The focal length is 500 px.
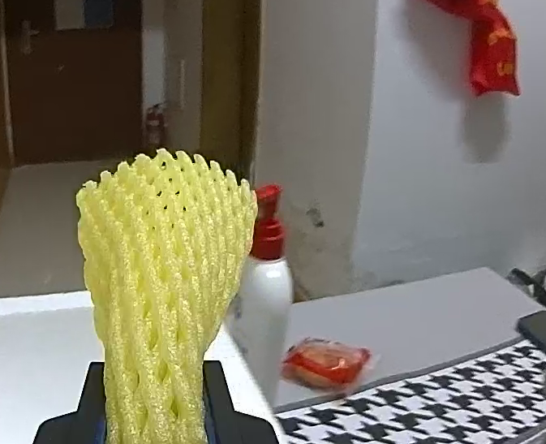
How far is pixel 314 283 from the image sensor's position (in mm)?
1829

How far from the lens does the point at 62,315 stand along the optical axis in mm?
257

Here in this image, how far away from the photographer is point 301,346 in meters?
0.491

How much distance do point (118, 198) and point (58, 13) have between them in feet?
12.082

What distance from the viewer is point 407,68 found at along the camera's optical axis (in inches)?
55.66

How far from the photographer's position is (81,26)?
3273mm

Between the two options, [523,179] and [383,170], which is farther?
[523,179]

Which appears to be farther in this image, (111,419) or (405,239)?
(405,239)

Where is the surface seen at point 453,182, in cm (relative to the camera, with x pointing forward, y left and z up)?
(164.6, -63.1, 13.8)

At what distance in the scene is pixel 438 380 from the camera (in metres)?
0.484

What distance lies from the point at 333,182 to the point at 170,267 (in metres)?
1.558

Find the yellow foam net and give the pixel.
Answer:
[162, 283]

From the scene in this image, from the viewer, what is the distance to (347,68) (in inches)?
59.03

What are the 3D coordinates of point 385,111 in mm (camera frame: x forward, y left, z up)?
(1438, -344, 322)

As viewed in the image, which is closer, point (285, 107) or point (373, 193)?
point (373, 193)

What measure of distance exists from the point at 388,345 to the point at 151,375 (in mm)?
478

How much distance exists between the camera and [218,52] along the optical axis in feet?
8.828

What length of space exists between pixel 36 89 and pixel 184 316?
3.744 m
